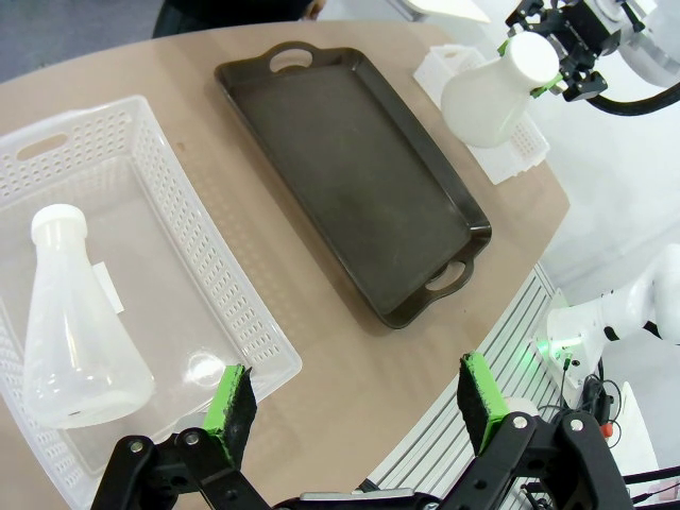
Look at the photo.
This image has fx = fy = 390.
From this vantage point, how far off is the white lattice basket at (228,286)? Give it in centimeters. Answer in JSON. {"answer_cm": 30.9}
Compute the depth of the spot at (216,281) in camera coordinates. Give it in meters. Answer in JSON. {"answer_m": 0.321}
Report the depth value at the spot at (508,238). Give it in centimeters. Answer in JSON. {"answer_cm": 64.2}
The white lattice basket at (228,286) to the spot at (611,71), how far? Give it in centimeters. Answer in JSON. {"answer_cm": 150.2}
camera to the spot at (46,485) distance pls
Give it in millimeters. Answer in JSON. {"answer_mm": 209}
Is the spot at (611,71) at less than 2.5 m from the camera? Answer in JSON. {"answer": true}
